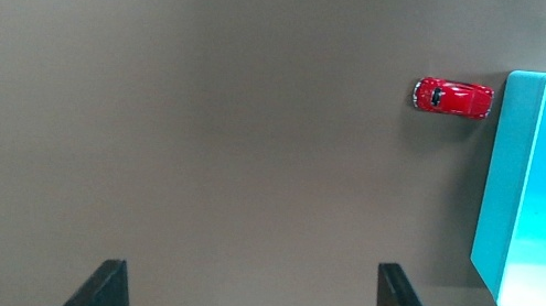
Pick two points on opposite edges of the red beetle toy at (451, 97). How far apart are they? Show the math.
True size ≈ 9.3 cm
Endpoints: (414, 91), (491, 104)
Apparent size = √((491 - 414)² + (104 - 91)²) = 78 px
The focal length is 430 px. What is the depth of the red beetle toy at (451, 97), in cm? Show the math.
Distance from the camera = focal length × true size / apparent size = 430 × 9.3 / 78 = 51.3 cm
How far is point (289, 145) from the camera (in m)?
0.557
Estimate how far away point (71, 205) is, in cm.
56.7
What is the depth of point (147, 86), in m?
0.529
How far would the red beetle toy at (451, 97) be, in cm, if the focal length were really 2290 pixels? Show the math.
Distance from the camera = focal length × true size / apparent size = 2290 × 9.3 / 78 = 273.0 cm
